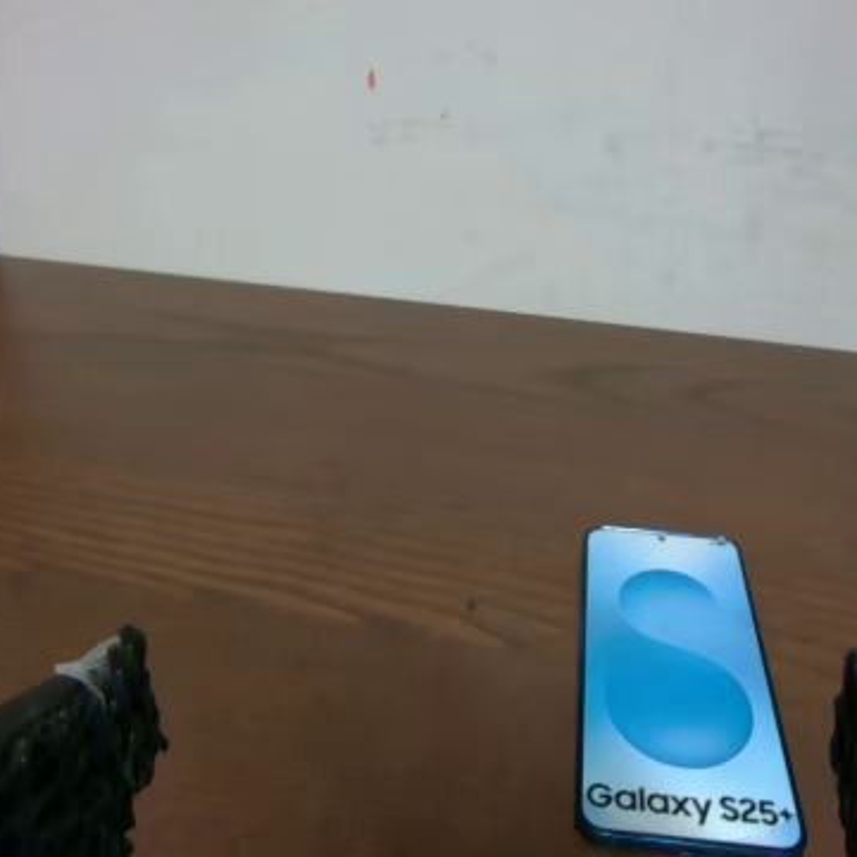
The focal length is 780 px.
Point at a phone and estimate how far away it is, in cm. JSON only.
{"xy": [684, 774], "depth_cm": 26.5}
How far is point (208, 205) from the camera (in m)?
0.620
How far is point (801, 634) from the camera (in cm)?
33.6
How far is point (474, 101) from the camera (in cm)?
54.8
